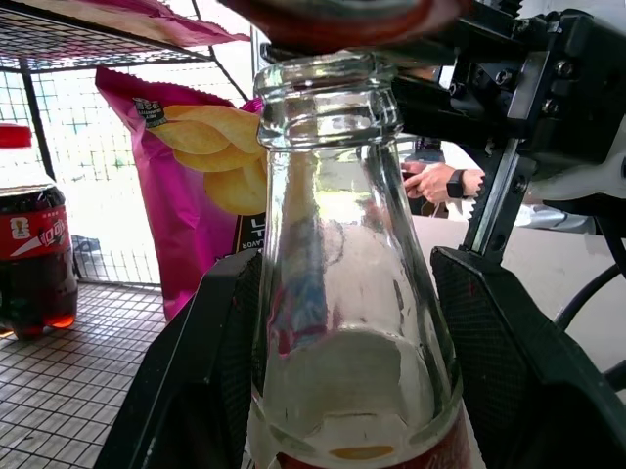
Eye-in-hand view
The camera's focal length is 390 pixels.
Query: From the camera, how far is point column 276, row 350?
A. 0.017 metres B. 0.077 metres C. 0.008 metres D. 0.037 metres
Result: B
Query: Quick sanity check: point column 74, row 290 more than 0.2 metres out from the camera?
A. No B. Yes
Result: B
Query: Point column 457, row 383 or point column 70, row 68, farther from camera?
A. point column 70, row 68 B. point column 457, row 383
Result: A
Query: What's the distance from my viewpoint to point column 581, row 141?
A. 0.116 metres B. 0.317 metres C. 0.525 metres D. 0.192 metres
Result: A
